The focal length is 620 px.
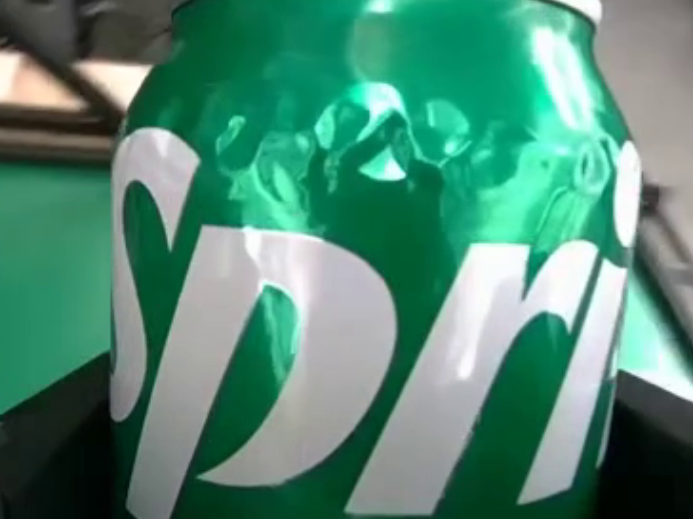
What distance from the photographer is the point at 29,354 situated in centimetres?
44.8

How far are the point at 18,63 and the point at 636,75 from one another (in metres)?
2.807

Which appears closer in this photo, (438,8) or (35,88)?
(438,8)

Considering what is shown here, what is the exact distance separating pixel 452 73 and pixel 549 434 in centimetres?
3.6

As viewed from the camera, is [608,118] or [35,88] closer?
[608,118]

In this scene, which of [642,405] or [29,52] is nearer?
[642,405]

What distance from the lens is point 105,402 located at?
7.8 cm

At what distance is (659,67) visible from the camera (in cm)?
295.9

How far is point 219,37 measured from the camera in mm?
61

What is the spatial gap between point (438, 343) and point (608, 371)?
0.025 m

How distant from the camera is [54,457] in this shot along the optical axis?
64 mm

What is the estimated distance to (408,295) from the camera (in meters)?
0.055

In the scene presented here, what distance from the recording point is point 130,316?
0.062 meters

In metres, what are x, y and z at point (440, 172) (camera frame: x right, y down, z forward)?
(0.008, -0.008, 0.056)

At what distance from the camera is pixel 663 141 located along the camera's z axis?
8.308ft

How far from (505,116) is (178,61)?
0.033 meters

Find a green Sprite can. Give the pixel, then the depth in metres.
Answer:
(372, 270), 0.055 metres

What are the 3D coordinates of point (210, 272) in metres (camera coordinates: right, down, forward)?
(-0.013, 0.001, 0.056)
